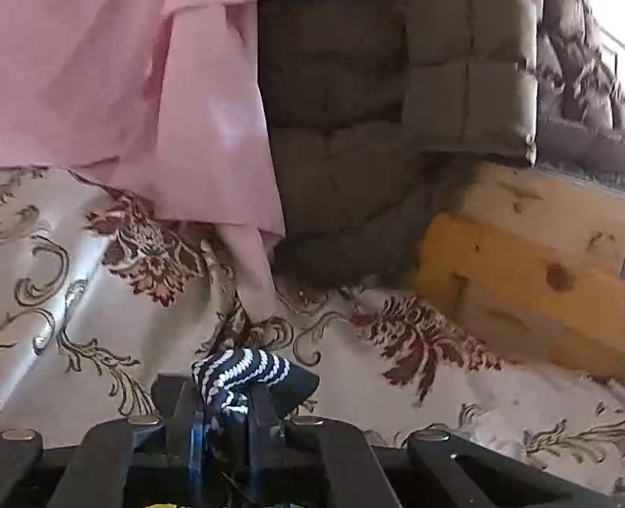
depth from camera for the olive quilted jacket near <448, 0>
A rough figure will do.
About 54 cm

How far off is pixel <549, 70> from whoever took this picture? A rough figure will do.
About 67 cm

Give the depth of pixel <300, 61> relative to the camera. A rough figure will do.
About 63 cm

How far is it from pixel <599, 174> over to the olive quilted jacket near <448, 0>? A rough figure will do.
About 28 cm

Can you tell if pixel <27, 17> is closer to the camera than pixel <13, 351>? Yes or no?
No

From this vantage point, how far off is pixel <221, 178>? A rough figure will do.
About 58 cm

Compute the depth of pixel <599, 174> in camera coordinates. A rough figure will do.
About 63 cm

